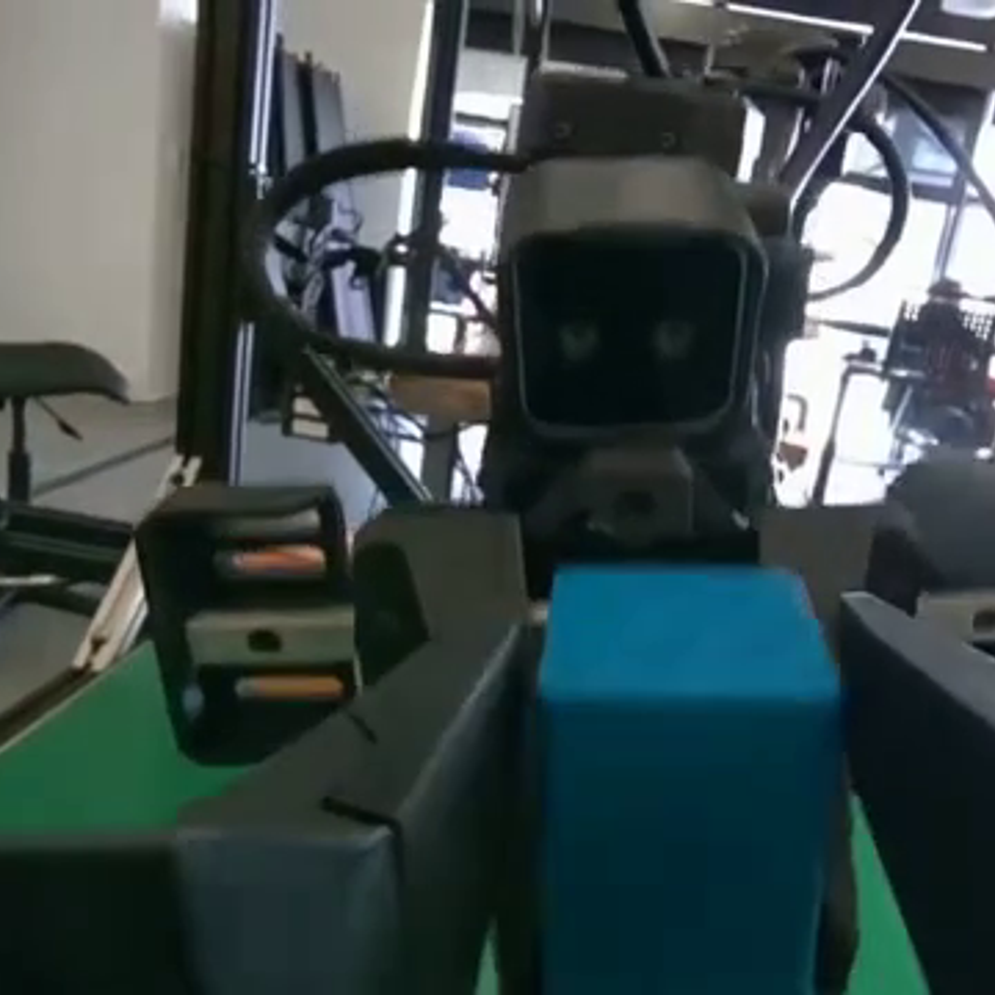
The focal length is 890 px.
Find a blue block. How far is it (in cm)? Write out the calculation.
Pixel: (689, 681)
Edge pixels: (545, 780), (841, 780)
Apparent span = 841 - 545 = 296 px
Physical span ≈ 3.2 cm
Distance = focal length * physical span / apparent span = 890 * 3.2 / 296 = 9.6 cm
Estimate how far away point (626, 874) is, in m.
0.098
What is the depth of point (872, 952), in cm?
39.9
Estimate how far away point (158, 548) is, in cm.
16.5
